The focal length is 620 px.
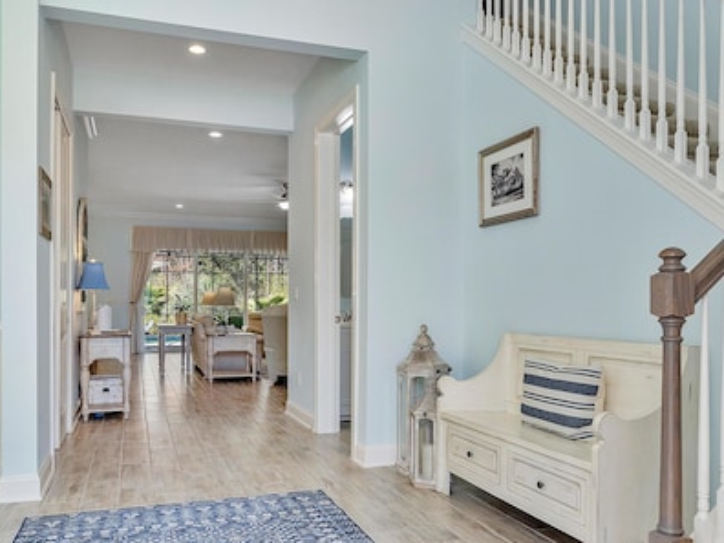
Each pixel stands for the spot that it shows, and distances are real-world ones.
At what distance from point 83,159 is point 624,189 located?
5198 millimetres

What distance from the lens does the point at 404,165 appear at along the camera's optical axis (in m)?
3.93

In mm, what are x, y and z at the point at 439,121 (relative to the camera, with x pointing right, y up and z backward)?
(483, 939, -4011)

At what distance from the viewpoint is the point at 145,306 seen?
11987 mm

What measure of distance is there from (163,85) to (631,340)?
164 inches

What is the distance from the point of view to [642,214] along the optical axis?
2.70m

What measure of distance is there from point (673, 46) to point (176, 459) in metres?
3.78

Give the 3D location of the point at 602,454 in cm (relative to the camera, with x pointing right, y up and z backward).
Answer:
(84, -64, -220)

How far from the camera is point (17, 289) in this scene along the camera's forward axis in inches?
117

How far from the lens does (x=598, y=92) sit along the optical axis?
3015 millimetres

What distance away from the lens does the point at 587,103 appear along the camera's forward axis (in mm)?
3031

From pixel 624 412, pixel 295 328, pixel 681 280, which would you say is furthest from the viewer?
pixel 295 328

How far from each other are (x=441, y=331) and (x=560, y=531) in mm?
1565

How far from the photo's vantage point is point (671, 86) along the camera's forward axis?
3493mm

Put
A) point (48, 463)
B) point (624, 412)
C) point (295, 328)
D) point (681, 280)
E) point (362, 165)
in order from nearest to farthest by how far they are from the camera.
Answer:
point (681, 280)
point (624, 412)
point (48, 463)
point (362, 165)
point (295, 328)

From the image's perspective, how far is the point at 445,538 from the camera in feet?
8.48

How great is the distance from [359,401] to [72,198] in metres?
2.91

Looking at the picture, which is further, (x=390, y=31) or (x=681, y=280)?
(x=390, y=31)

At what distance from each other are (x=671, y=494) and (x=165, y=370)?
8325mm

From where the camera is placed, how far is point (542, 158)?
3320mm

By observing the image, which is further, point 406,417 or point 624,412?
point 406,417

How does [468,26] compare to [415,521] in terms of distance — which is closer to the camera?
[415,521]

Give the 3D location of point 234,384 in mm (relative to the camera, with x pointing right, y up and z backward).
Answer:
(-1538, -1372, -7385)
